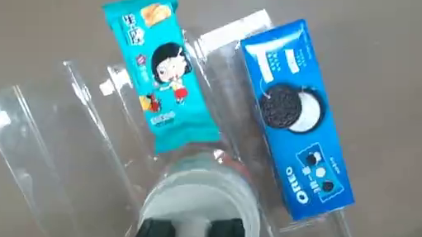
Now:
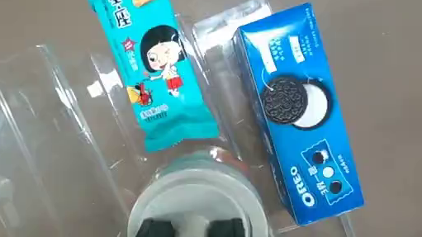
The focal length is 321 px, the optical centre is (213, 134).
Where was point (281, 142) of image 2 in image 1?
[277, 145]
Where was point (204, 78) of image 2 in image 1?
[208, 86]
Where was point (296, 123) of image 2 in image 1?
[291, 128]
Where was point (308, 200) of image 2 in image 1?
[302, 197]
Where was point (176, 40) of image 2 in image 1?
[182, 55]
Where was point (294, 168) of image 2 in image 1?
[289, 169]
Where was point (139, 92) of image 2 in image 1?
[150, 100]
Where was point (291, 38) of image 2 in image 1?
[286, 51]
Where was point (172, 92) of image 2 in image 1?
[178, 101]
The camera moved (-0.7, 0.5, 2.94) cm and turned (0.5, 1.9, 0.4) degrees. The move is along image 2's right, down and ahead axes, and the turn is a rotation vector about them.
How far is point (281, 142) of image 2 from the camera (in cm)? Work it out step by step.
Same point in image 1: (277, 145)
Lens distortion: small
Without the rotation = (277, 145) rotated by (-0.5, -1.9, -0.4) degrees = (266, 147)
Parallax in x = 266 - 281 = -15 px
Pixels from centre = 266 - 213 = 53 px
Depth = (focal length · move right - pixels from centre · move ahead) / parallax = (321 · (-0.7) - 53 · 2.94) / (-15) = (-224.7 - 155.82) / (-15) = -380.52 / (-15) = 25.4 cm
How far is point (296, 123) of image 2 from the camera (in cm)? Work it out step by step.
Same point in image 1: (291, 128)
Lens distortion: small
Without the rotation = (291, 128) rotated by (-0.5, -1.9, -0.4) degrees = (280, 130)
Parallax in x = 280 - 296 = -16 px
Pixels from centre = 280 - 213 = 67 px
Depth = (focal length · move right - pixels from centre · move ahead) / parallax = (321 · (-0.7) - 67 · 2.94) / (-16) = (-224.7 - 196.98) / (-16) = -421.68 / (-16) = 26.4 cm
